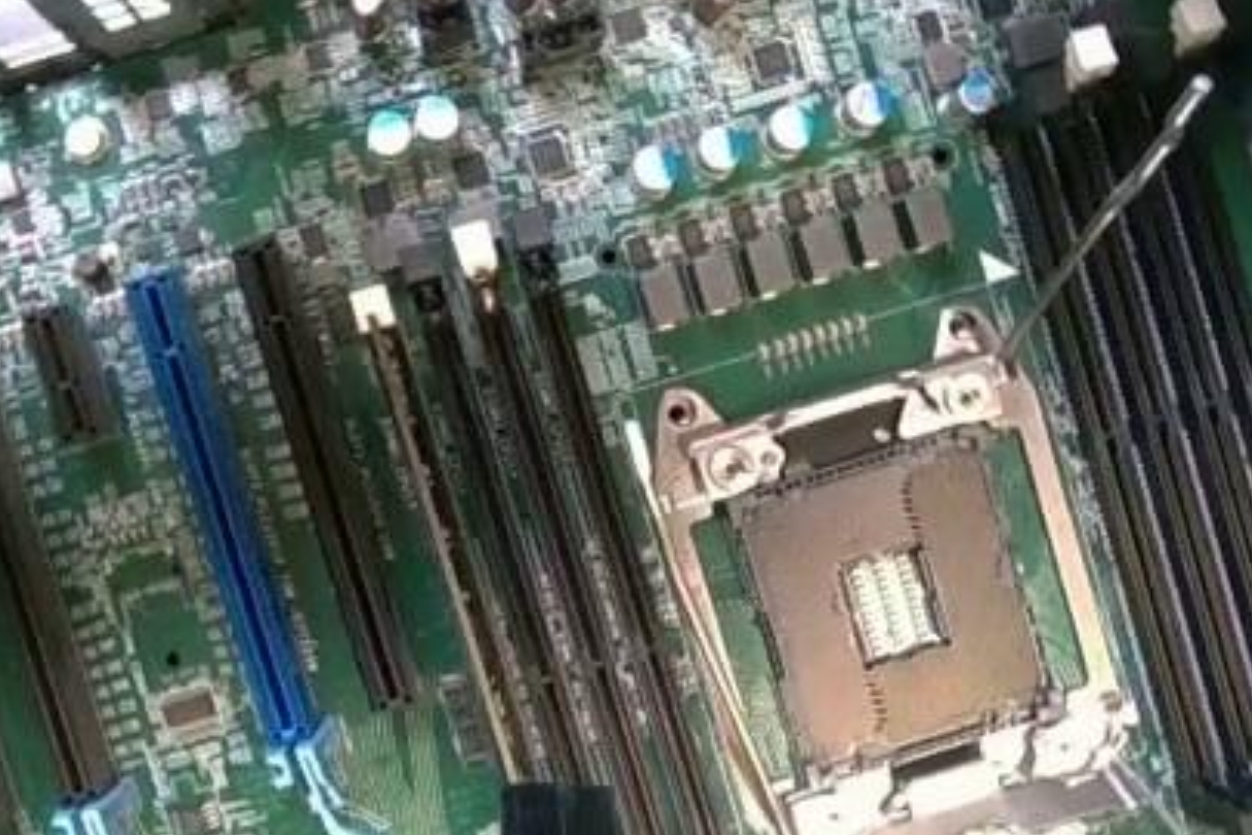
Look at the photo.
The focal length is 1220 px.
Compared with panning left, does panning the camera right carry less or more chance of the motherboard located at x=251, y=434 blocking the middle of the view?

less

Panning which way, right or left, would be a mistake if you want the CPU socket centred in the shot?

left

